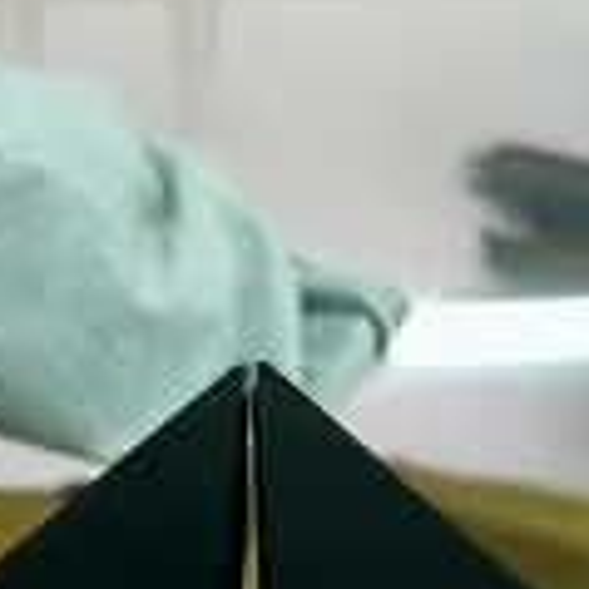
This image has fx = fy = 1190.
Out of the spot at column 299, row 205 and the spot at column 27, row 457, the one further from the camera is the spot at column 299, row 205.
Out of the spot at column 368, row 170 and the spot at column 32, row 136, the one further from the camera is the spot at column 368, row 170.
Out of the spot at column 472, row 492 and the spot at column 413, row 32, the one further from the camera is the spot at column 413, row 32.
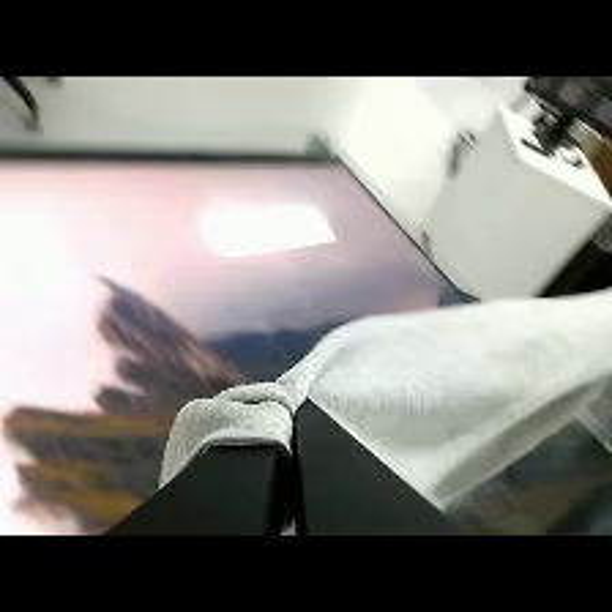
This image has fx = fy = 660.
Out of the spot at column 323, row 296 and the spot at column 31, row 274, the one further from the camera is the spot at column 323, row 296.
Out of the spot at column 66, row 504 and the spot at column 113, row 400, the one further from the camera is the spot at column 113, row 400.
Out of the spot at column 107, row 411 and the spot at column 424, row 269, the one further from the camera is the spot at column 424, row 269.
